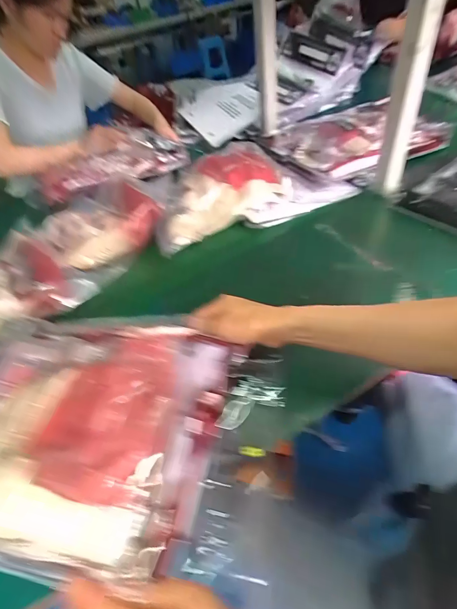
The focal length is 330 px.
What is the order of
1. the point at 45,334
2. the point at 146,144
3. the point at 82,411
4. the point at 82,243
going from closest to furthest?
1. the point at 82,411
2. the point at 45,334
3. the point at 82,243
4. the point at 146,144

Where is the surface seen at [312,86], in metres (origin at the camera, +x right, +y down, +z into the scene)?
(0.277, -0.717, 1.073)

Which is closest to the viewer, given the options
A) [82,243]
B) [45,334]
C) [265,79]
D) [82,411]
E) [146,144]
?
[82,411]

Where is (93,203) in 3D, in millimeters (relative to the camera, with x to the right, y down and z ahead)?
(-334, -250, 807)

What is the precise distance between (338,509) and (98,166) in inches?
38.23

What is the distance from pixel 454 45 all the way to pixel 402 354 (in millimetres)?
1449

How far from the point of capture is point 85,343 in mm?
457

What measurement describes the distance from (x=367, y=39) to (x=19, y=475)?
1404 mm

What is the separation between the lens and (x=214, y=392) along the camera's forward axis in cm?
41.7

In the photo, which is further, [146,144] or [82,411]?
[146,144]

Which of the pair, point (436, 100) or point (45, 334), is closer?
point (45, 334)

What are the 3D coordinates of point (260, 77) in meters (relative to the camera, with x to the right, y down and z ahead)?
(0.099, -0.695, 0.998)

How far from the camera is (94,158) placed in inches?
36.63

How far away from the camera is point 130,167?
0.897 metres

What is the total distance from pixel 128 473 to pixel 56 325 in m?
0.279

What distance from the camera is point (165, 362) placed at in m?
0.422

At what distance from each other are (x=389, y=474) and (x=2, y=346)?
0.643m

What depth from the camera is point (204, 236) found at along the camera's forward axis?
2.382 ft

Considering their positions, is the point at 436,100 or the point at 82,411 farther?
the point at 436,100

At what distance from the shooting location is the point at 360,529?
1.643 feet

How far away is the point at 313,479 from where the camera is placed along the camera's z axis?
0.545m

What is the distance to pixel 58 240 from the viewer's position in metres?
0.733

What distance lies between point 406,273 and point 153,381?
0.479 m
